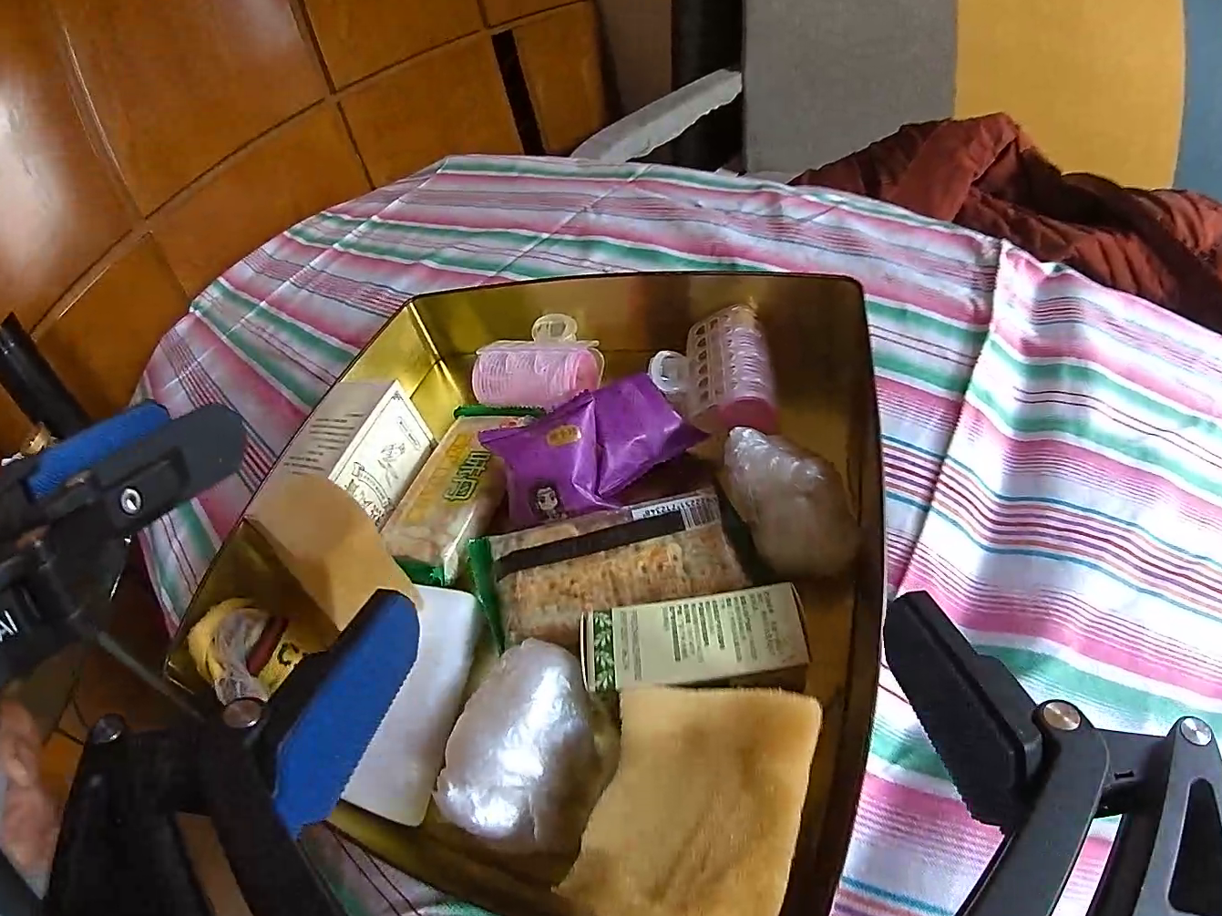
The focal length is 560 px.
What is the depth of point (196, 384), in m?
0.444
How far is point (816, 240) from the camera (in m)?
0.375
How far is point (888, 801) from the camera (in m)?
0.148
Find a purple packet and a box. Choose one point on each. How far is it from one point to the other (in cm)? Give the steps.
Purple packet: at (569, 464), depth ≈ 22.9 cm
Box: at (745, 636), depth ≈ 16.7 cm
Offset across the image ≈ 8.1 cm
Depth offset = 22.9 − 16.7 = 6.2 cm
Total distance = √(offset across the image² + depth offset²) = √(8.1² + 6.2²) = 10.2 cm
